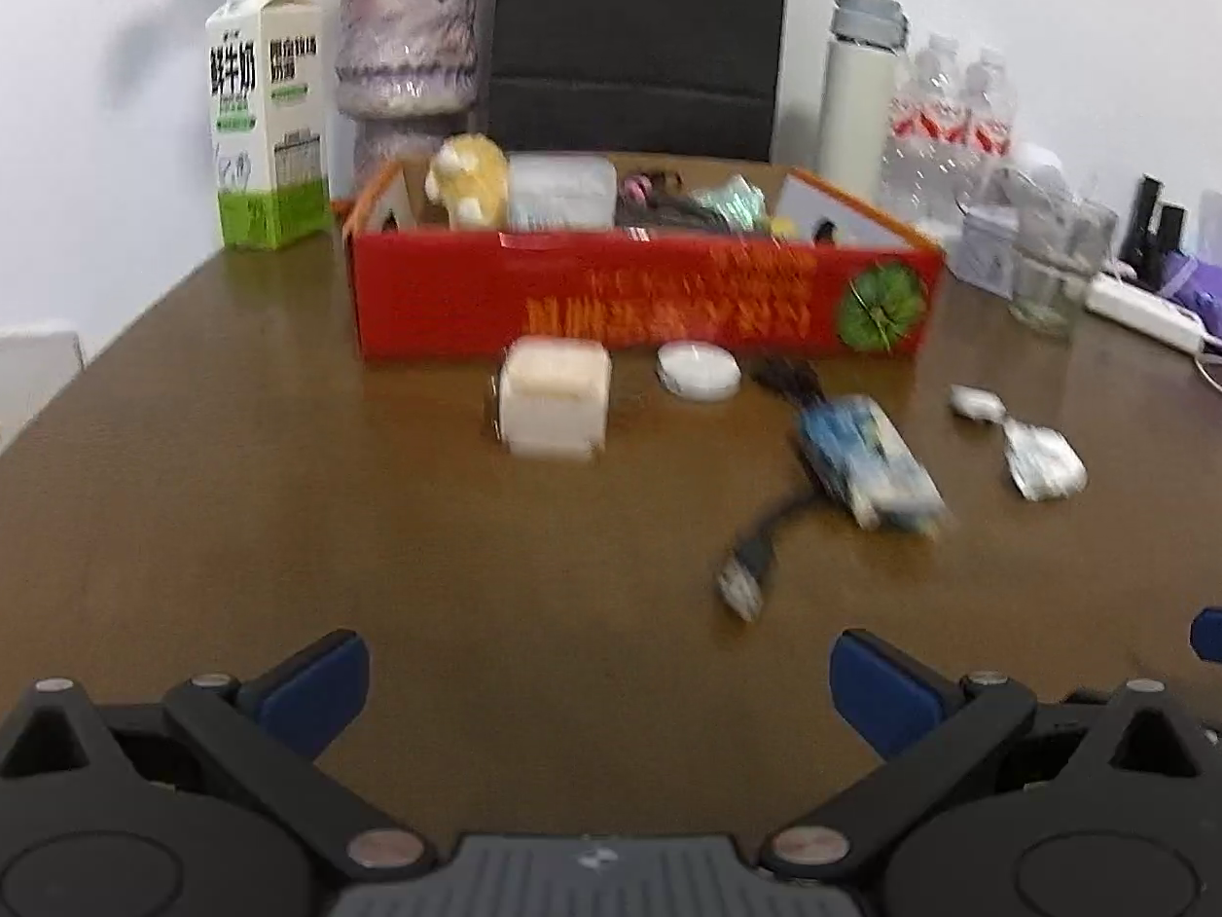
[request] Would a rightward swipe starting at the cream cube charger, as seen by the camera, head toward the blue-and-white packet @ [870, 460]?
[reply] yes
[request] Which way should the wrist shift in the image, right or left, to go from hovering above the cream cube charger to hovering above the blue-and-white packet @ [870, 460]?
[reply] right
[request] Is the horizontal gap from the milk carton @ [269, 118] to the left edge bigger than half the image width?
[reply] no
